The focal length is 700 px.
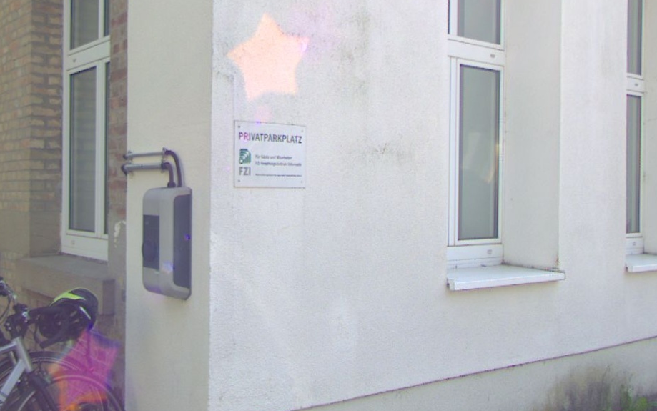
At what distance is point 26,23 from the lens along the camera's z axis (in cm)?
488

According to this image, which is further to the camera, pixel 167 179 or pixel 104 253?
pixel 104 253

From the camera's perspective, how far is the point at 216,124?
303 centimetres

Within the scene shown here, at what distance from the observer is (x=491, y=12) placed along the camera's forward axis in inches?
198

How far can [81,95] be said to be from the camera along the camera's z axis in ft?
17.1

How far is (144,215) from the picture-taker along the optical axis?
303 cm

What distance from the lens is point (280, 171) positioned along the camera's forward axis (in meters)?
3.28

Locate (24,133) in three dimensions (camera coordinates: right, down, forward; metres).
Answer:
(-2.25, -0.51, 4.91)

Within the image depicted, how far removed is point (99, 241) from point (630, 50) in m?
4.86

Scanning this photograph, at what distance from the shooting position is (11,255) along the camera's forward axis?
4842 millimetres

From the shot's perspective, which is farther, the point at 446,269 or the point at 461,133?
the point at 461,133

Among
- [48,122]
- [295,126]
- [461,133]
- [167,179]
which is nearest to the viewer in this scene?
[167,179]

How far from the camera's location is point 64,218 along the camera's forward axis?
4.96 metres

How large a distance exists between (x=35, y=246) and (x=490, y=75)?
11.4 feet

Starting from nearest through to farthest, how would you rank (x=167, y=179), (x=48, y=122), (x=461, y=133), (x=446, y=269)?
(x=167, y=179)
(x=446, y=269)
(x=48, y=122)
(x=461, y=133)

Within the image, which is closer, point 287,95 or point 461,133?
point 287,95

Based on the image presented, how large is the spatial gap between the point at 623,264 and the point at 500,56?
1.72 m

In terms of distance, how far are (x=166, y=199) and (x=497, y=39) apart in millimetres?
2944

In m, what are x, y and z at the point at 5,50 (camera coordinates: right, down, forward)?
(-2.49, -1.15, 5.08)

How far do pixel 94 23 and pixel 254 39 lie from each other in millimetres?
1942

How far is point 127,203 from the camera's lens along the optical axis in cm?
342

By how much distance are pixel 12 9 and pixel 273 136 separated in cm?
291

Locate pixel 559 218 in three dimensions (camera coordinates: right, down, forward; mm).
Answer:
(1474, 77, 4957)
